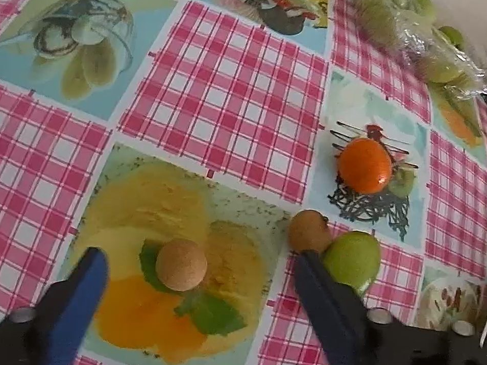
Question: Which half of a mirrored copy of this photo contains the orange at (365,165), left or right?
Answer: left

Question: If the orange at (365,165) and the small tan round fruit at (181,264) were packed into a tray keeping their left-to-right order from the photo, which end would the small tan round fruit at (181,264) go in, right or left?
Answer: left

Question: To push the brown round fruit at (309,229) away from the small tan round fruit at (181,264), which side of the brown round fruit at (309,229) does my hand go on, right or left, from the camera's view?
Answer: left

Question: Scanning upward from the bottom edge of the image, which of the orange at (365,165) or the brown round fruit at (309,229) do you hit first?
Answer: the brown round fruit

